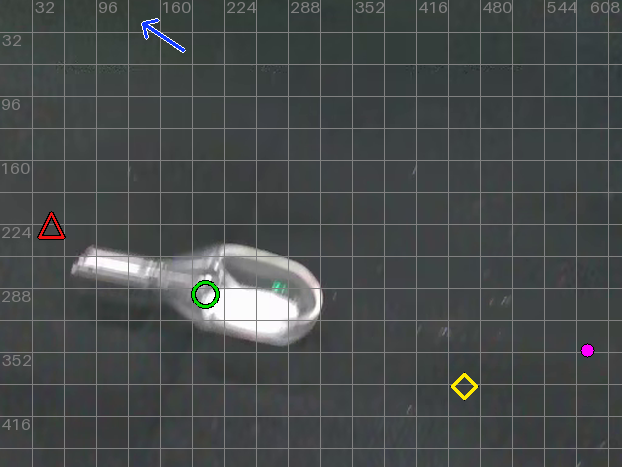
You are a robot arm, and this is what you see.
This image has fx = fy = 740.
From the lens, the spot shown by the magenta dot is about 330 mm away.
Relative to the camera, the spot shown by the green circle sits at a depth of 317 mm.
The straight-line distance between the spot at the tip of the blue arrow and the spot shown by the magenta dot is 389 mm.
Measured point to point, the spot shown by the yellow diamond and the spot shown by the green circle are 115 mm apart.
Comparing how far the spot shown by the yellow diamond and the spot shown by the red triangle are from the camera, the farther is the spot shown by the red triangle.
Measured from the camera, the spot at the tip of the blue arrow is 551 mm away.
